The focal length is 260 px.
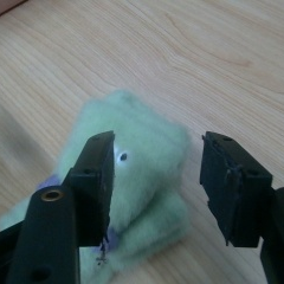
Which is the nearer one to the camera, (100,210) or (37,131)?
(100,210)

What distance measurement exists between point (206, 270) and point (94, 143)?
0.111 metres

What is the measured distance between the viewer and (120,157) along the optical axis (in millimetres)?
128

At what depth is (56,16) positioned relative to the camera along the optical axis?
0.263 m

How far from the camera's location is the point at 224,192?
0.079 metres

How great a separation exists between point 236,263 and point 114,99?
12.2 centimetres

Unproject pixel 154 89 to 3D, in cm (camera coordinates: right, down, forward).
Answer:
(1.0, -4.4, 21.5)

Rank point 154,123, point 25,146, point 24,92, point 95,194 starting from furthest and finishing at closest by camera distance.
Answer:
point 24,92
point 25,146
point 154,123
point 95,194

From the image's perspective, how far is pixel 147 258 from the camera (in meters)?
0.157

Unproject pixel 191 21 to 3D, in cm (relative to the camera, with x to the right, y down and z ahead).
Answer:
(4.7, -11.6, 25.0)

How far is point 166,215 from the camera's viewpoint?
0.139 metres

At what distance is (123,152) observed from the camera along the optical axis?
0.128 meters

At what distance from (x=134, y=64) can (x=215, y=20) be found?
0.094 m

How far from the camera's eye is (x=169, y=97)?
210 mm

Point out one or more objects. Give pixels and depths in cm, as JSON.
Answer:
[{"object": "green plush glove", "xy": [143, 160], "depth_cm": 12.6}]

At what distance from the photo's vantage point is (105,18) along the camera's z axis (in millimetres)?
258

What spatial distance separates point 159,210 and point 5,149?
0.433 feet

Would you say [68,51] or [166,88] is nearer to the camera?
[166,88]
